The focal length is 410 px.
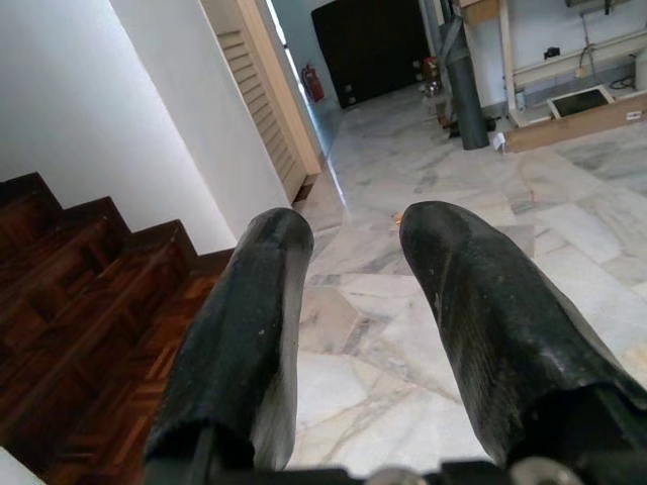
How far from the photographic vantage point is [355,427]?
3.165 ft

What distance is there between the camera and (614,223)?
1241 millimetres

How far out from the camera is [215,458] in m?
0.075

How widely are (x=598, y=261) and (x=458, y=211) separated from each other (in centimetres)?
127.5

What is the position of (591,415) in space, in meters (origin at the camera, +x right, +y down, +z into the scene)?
(0.048, 0.032, 0.073)

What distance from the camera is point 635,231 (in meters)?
1.181

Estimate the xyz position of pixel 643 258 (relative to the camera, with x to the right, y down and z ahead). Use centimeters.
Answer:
(85.6, 5.7, 108.9)

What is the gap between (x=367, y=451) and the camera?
0.905 m

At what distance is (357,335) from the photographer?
4.024 ft

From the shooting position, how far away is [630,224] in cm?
121.3

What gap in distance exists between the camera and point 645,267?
1.062 m

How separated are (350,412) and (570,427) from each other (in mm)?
1014

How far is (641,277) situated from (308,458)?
3.097 ft

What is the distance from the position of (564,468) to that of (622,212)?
149.5 cm

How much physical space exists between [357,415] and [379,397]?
7.1 centimetres

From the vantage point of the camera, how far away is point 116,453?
0.908 metres

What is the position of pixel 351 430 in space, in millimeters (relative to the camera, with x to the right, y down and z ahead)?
(66, 459, 963)
